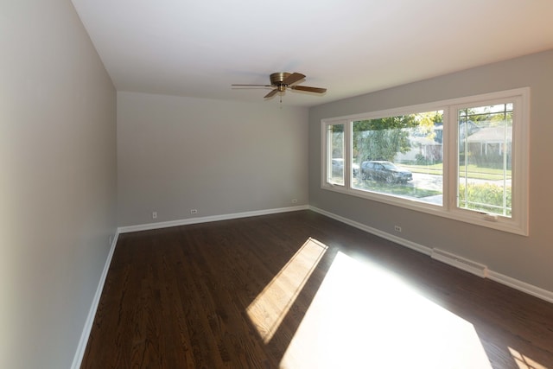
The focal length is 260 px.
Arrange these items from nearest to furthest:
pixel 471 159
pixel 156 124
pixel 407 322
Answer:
pixel 407 322, pixel 471 159, pixel 156 124

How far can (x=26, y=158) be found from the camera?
1135 millimetres

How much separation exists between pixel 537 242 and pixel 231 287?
3.30 meters

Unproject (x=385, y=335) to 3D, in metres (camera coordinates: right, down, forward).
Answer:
(0.89, 1.23, 2.14)

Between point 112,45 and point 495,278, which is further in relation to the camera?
point 495,278

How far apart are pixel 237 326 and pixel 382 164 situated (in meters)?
3.67

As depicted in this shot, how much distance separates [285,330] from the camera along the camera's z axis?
2.21 meters

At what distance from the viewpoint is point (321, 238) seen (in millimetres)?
4449

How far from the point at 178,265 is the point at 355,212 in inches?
132

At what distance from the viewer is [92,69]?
2.62m

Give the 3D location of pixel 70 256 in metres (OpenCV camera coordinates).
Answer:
(-1.39, 0.48, 1.76)

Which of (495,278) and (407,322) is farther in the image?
(495,278)

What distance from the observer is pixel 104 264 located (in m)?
3.10

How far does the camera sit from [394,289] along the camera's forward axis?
2.82 metres

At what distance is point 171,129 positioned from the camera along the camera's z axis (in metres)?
5.00

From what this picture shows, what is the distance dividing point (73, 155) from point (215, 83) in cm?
255

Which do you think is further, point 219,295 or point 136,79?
point 136,79

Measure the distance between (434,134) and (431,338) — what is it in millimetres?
2741

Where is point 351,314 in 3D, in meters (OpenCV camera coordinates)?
(0.69, 1.19, 2.41)

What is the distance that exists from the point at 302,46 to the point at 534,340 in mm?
3207

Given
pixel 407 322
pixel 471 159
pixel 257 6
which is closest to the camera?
pixel 257 6

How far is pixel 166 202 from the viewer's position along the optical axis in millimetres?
5082

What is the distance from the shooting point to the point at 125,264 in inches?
137
